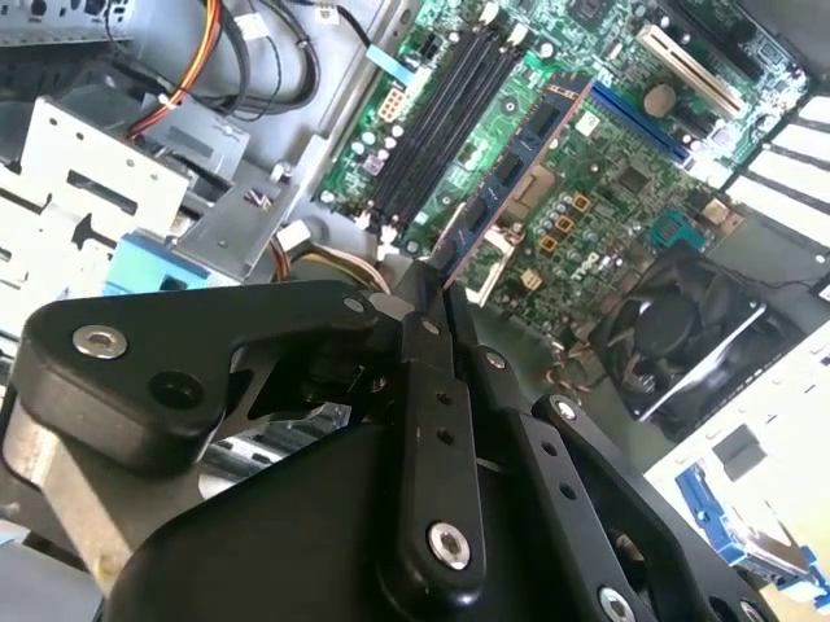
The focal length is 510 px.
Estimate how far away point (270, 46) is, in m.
0.327
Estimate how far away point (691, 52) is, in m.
0.318
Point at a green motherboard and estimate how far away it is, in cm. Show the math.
Location: (632, 175)
Endpoints: (406, 38), (722, 221)
Size in pixels = √((722 − 406)² + (221 − 38)²) = 365 px
True size ≈ 24.7 cm
Distance = focal length × true size / size in pixels = 510 × 24.7 / 365 = 34.5 cm
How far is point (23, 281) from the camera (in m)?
0.234
